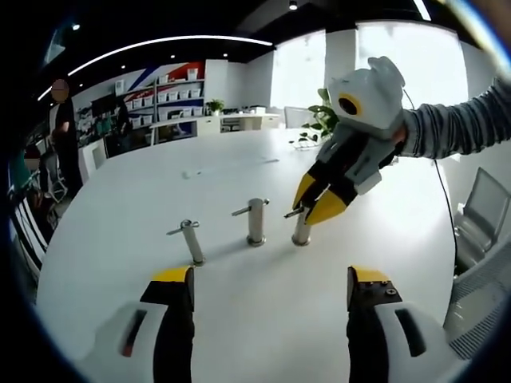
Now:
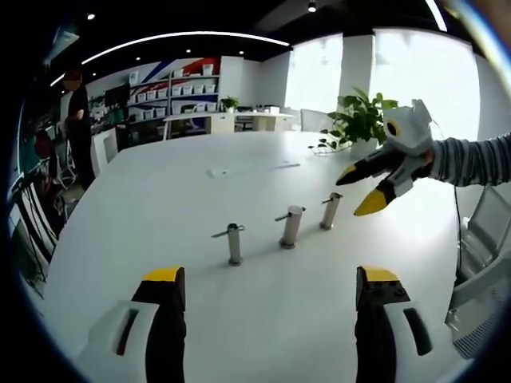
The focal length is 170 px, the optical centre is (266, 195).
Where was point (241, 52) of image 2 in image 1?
[225, 54]
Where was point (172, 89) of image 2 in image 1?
[158, 96]
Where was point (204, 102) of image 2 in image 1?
[190, 107]
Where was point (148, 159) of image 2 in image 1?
[130, 165]
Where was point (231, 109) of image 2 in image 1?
[217, 112]
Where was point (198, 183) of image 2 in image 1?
[173, 185]
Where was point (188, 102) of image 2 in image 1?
[174, 108]
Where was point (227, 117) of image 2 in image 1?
[212, 120]
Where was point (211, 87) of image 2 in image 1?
[197, 91]
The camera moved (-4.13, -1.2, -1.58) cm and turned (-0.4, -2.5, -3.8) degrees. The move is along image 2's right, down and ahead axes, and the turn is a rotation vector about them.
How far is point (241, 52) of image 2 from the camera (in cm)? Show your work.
In image 1: (225, 54)
Lens distortion: too large to triangulate
Depth by eye ≈ 401.6 cm
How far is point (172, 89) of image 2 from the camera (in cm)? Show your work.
In image 1: (158, 96)
Lens distortion: too large to triangulate
Depth by eye ≈ 371.9 cm
